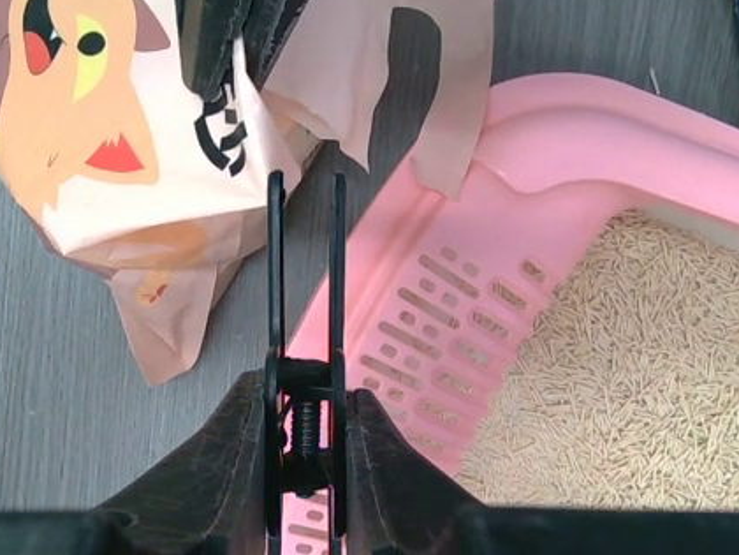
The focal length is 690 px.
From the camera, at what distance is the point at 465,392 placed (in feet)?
0.820

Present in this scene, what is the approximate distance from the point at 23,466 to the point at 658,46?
1.211 feet

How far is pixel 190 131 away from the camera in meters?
0.180

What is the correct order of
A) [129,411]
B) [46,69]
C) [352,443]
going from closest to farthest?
[352,443] → [46,69] → [129,411]

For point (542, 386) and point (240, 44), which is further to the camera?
point (542, 386)

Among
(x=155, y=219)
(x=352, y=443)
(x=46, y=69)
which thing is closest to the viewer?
(x=352, y=443)

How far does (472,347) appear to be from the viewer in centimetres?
24.7

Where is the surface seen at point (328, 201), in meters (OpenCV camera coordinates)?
(-0.020, -0.036, 0.332)

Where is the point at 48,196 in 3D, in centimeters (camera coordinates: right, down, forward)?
(-9.8, -2.5, 20.5)

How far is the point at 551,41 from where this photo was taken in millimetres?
333

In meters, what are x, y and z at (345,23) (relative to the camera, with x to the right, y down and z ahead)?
(-0.008, -0.079, 0.220)

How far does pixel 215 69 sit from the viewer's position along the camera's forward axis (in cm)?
15.6

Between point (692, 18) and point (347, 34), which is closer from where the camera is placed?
point (347, 34)

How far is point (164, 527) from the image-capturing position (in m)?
0.072

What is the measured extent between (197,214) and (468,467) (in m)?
0.216

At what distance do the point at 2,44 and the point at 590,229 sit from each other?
0.214 metres

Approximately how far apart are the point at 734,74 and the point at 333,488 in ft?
0.996

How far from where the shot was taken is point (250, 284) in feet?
1.088

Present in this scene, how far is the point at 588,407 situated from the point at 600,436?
1.5 cm

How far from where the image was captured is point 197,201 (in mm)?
177

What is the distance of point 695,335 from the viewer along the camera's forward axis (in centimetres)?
33.6

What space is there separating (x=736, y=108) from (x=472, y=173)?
0.178 metres

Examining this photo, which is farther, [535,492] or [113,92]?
[535,492]
